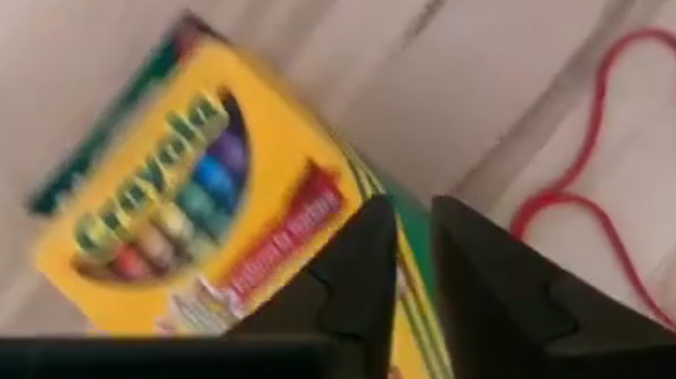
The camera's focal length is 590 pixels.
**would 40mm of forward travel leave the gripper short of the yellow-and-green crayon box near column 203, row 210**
Nope

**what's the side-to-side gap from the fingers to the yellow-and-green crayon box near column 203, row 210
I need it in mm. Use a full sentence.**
The sideways correction needed to align the end effector with the yellow-and-green crayon box near column 203, row 210 is 48mm left.

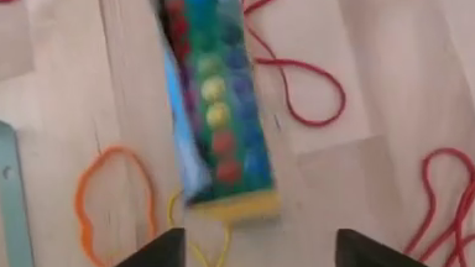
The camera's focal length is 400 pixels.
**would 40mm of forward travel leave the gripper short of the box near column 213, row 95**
Nope

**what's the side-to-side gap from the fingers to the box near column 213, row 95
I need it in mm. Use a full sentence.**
The sideways correction needed to align the end effector with the box near column 213, row 95 is 14mm left.

